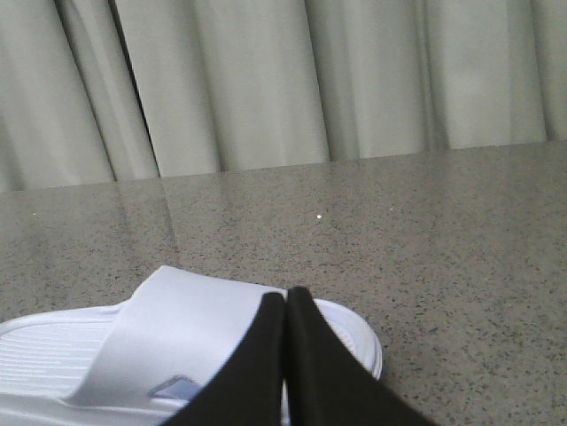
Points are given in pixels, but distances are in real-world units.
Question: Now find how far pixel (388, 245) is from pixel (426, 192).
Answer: approximately 0.128m

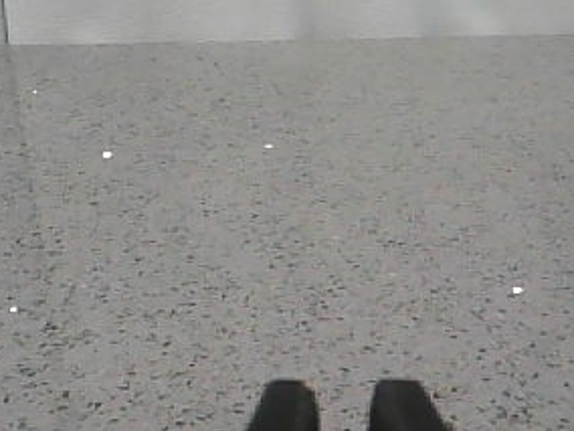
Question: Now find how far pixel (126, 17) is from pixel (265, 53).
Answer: approximately 0.090m

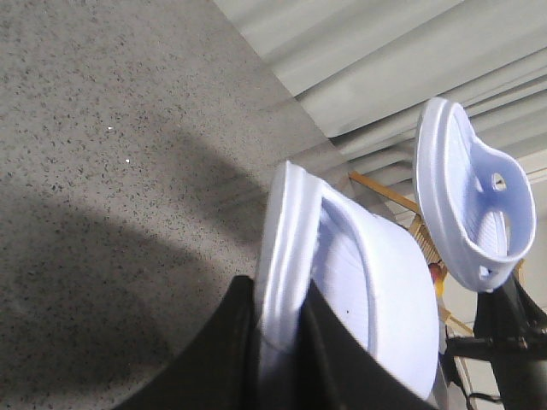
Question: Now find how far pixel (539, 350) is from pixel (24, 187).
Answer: approximately 0.421m

